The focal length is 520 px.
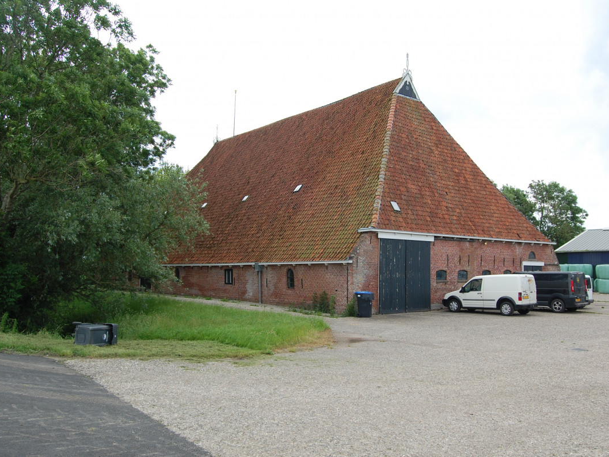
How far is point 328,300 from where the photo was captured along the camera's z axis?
2126 cm

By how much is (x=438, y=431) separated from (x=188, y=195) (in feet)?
60.6

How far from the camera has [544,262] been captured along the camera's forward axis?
2777cm

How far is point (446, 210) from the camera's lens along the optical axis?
24097mm

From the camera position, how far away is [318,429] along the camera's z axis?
6.25 m

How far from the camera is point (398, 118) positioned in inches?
996

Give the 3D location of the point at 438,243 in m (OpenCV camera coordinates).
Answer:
(6.02, 0.68, 23.14)

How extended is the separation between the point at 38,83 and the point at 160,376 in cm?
1048

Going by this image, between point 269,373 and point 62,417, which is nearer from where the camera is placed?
point 62,417

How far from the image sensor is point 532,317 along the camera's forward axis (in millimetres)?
20067

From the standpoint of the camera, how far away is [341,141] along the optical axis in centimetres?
2668

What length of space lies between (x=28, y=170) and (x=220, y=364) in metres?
9.55

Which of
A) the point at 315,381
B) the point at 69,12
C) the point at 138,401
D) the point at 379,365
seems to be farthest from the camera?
the point at 69,12

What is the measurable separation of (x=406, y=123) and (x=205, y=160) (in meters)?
19.0

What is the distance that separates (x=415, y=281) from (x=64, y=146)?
14519 millimetres

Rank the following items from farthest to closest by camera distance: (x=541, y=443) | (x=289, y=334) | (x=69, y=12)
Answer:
(x=69, y=12), (x=289, y=334), (x=541, y=443)

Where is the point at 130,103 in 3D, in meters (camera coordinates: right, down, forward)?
(-6.25, -4.47, 18.86)

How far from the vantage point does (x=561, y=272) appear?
21933 mm

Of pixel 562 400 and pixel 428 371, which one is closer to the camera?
pixel 562 400

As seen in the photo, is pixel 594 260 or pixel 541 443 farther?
pixel 594 260

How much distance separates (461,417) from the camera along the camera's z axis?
6853 millimetres

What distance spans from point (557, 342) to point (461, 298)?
8.67 meters

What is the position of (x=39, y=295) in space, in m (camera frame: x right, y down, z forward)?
(-9.10, 2.29, 18.11)
